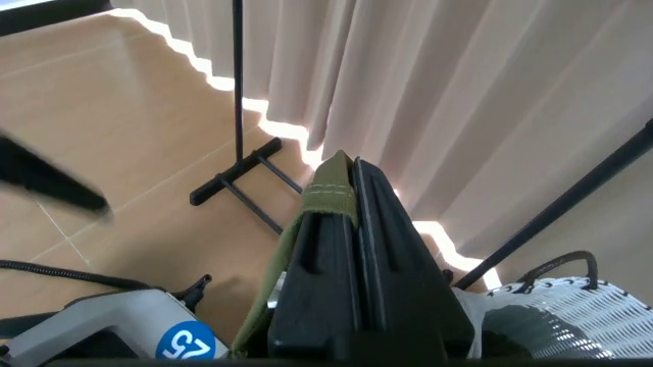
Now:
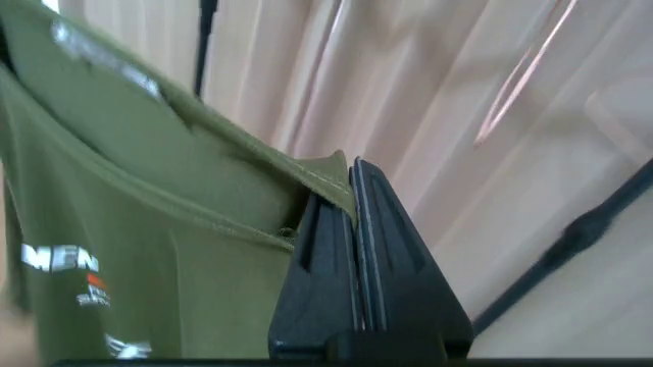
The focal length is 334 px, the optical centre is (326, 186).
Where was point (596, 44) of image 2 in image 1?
out of view
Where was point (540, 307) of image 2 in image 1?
[630, 211]
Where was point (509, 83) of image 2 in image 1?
out of view
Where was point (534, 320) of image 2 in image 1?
[620, 225]
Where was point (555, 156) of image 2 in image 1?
out of view
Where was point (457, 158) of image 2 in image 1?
[546, 39]
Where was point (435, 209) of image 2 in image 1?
[512, 105]
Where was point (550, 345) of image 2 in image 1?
[636, 251]
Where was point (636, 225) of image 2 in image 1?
out of view
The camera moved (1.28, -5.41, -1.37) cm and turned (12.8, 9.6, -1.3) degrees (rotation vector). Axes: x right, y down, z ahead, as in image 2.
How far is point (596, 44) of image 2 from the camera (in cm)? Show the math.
Match in image 1: out of view, so can't triangulate
Depth by eye ~ 53.1 cm
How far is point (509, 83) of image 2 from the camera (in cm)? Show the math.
Match in image 1: out of view, so can't triangulate
Depth by eye ~ 61.5 cm
